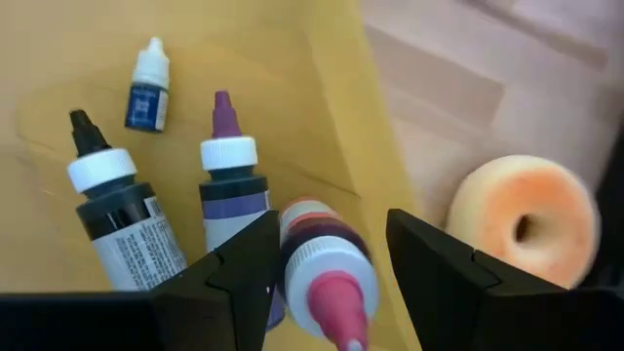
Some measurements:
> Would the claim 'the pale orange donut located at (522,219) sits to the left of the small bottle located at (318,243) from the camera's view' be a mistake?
yes
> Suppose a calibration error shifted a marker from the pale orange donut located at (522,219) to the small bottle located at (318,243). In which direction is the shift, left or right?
left
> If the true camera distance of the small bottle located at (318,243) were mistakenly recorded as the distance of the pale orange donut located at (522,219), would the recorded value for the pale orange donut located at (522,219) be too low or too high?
too low
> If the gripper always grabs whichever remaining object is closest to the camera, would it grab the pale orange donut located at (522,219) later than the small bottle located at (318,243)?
yes
